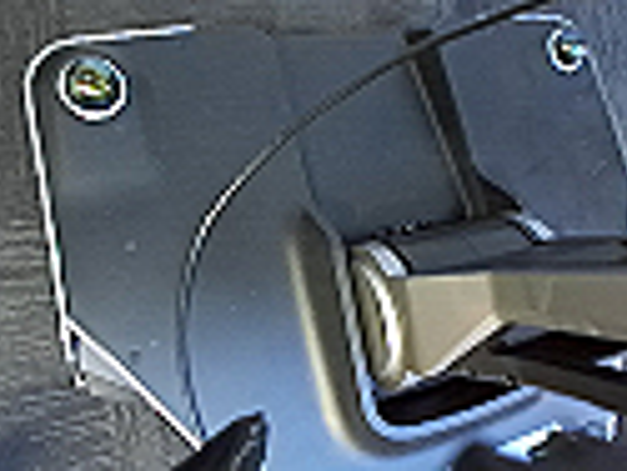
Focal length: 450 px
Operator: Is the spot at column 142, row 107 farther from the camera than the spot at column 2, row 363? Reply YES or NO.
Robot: NO
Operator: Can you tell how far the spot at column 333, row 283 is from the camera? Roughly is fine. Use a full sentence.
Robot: From the viewpoint of this photo, the spot at column 333, row 283 is 16 in away.
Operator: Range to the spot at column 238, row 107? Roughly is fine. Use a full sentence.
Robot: The spot at column 238, row 107 is at a depth of 18 in.
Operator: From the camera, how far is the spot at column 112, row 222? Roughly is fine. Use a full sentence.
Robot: Measured from the camera, the spot at column 112, row 222 is 15 in away.
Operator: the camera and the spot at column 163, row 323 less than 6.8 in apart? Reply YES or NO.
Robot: NO
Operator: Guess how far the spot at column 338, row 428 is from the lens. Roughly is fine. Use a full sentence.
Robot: The spot at column 338, row 428 has a depth from the camera of 16 in.
